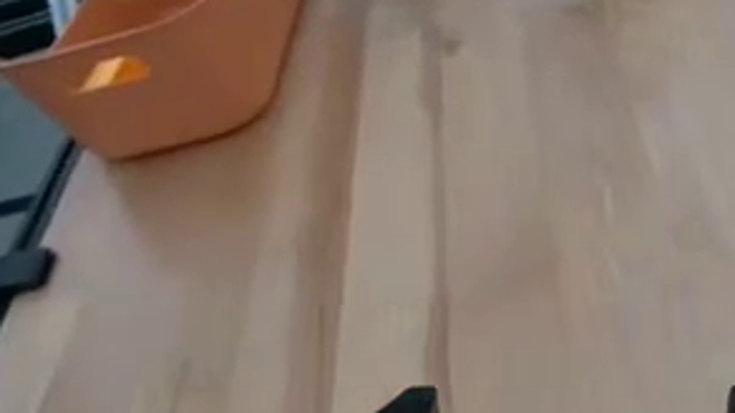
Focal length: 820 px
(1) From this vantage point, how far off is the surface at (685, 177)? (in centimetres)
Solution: 32.9cm or so.
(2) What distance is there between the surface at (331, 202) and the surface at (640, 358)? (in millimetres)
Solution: I'd say 184mm.
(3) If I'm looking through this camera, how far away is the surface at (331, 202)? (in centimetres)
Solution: It's about 41.1cm away.
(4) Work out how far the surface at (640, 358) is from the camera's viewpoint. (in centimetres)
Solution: The surface at (640, 358) sits about 27.6cm away.
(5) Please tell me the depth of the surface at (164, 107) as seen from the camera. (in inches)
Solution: About 18.6in from the camera.
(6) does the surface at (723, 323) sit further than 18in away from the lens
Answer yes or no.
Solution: no
